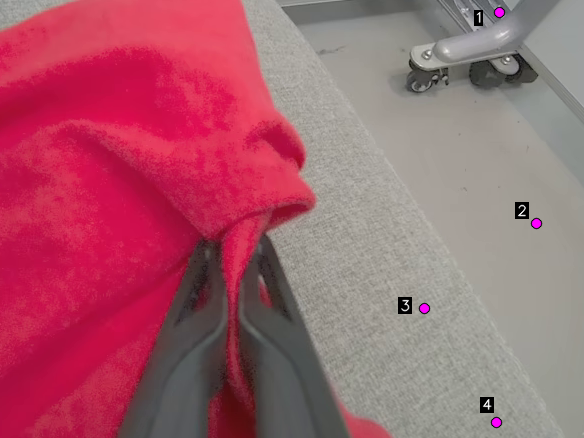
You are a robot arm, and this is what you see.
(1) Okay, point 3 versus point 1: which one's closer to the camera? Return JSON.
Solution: {"estimate": "point 3"}
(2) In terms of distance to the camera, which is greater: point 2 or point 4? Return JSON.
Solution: {"estimate": "point 2"}
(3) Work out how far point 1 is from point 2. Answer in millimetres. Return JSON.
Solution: {"estimate_mm": 372}
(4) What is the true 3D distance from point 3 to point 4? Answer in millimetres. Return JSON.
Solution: {"estimate_mm": 46}
